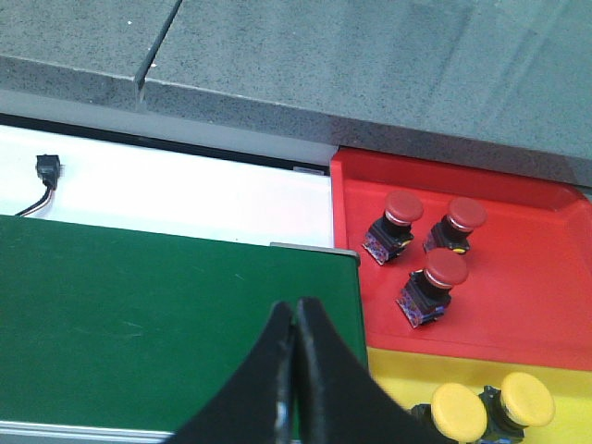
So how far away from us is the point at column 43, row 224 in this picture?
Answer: The photo places the point at column 43, row 224 at a depth of 13.9 inches.
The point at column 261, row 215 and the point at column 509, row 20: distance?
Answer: The estimated distance from the point at column 509, row 20 to the point at column 261, row 215 is 22.6 inches.
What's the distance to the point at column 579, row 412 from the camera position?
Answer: Along the camera's viewing axis, the point at column 579, row 412 is 15.9 inches out.
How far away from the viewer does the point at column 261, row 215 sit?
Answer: The point at column 261, row 215 has a depth from the camera of 19.4 inches.
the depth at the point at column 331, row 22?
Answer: The distance from the camera to the point at column 331, row 22 is 24.9 inches.
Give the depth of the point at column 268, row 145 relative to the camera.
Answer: The point at column 268, row 145 is at a depth of 21.0 inches.
